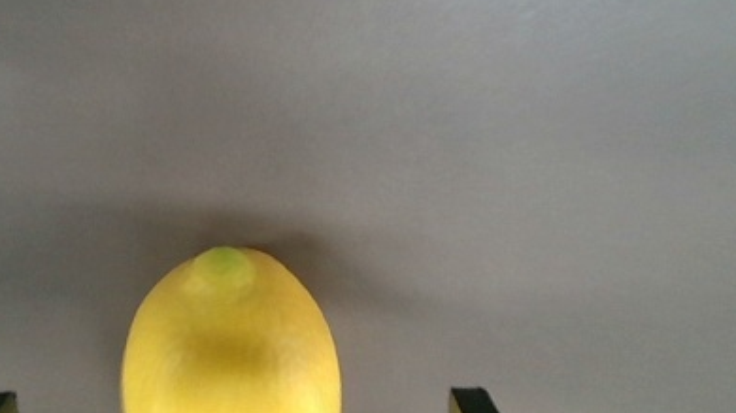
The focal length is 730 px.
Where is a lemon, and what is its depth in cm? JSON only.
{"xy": [229, 361], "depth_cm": 19.5}
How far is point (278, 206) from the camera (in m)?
0.233
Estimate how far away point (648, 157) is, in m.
0.227
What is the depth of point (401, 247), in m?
0.236
